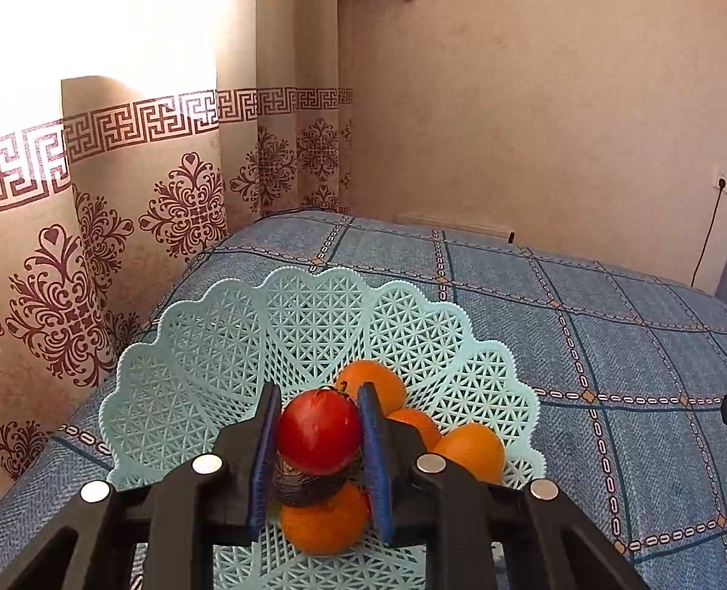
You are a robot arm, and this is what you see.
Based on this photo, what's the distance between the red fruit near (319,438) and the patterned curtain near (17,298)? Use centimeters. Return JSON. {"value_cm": 24.9}
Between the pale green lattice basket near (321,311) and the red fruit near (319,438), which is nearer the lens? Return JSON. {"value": "red fruit"}
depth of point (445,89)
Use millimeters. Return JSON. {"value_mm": 1031}
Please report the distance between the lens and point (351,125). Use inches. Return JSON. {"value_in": 44.4}
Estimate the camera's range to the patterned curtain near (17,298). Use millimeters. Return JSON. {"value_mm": 181}
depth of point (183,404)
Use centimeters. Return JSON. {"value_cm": 18.6}
